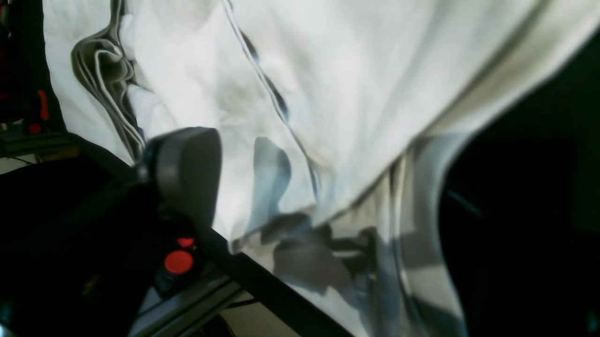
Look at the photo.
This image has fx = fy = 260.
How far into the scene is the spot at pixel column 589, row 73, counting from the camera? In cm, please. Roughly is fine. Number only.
7
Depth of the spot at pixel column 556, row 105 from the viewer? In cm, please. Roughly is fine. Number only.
7
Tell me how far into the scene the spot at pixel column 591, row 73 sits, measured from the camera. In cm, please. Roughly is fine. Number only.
7
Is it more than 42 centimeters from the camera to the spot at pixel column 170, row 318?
no
